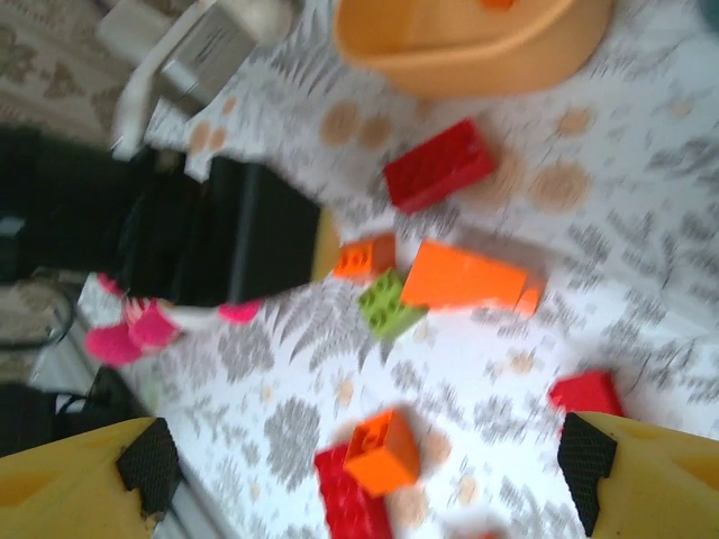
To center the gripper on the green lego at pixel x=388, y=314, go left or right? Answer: right
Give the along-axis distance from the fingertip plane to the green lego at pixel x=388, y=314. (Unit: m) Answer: approx. 0.160 metres
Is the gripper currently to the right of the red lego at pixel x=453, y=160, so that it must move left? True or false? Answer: false
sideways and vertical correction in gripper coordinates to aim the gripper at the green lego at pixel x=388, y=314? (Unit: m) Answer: 0.015 metres to the right and 0.066 metres down
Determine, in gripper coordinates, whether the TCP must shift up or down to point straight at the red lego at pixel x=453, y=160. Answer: up
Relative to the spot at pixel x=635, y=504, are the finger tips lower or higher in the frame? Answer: higher
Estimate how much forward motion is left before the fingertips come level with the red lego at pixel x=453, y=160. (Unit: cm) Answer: approx. 19.3 centimetres
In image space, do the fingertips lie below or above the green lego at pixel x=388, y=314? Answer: below
